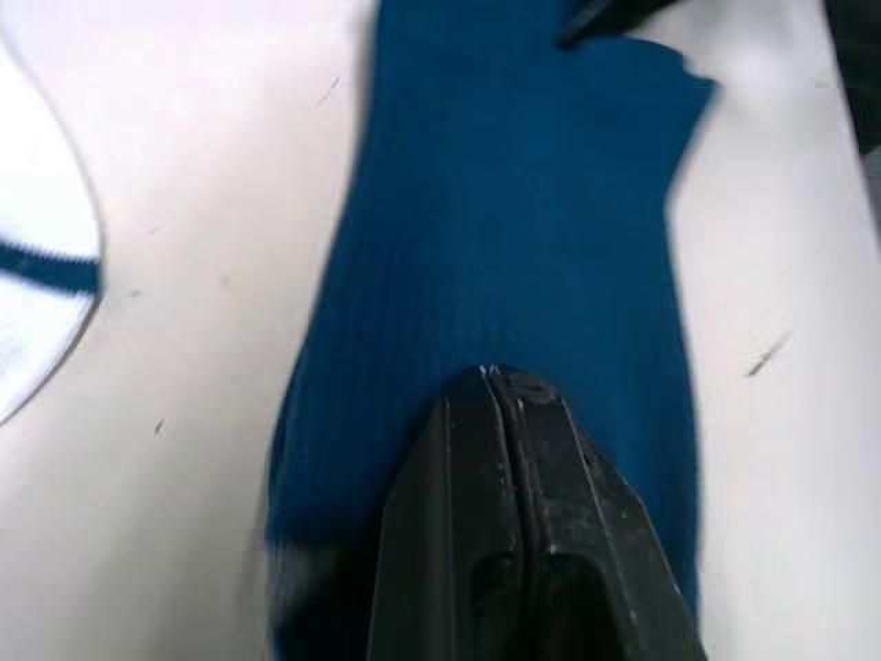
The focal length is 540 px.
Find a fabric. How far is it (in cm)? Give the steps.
Pixel: (503, 234)
Edges: (326, 272), (676, 311)
Size in the image = sqrt((676 - 326)^2 + (311 - 272)^2) = 352 px
True size ≈ 7.9 cm
Depth = focal length * true size / size in the image = 540 * 7.9 / 352 = 12.1 cm
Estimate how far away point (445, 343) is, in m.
0.098
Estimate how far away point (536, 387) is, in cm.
7.7
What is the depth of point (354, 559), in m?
0.076
